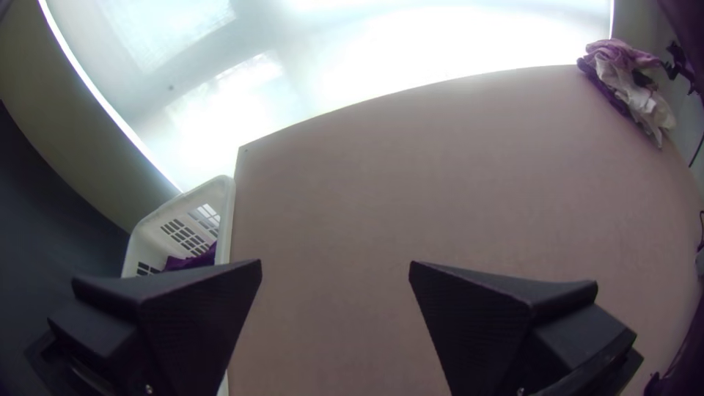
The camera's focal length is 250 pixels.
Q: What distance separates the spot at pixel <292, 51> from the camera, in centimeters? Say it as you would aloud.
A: fifty-two centimetres
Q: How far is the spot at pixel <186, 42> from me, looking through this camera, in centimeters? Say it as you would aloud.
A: forty-four centimetres
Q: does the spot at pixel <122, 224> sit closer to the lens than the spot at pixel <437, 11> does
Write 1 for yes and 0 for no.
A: 0
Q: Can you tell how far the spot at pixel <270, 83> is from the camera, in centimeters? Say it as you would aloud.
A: fifty-seven centimetres
